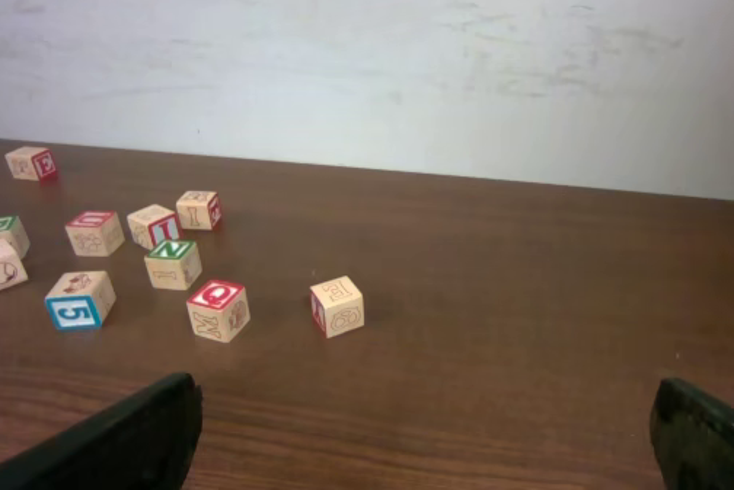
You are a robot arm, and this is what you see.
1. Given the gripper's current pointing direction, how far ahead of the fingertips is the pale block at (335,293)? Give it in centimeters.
22.6 centimeters from the fingertips.
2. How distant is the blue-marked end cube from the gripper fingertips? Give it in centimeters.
35.2 centimeters from the fingertips.
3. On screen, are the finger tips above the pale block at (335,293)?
No.
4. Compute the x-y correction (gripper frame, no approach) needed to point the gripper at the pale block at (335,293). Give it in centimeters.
The gripper should go 6.7 centimeters left and 12.0 centimeters down.
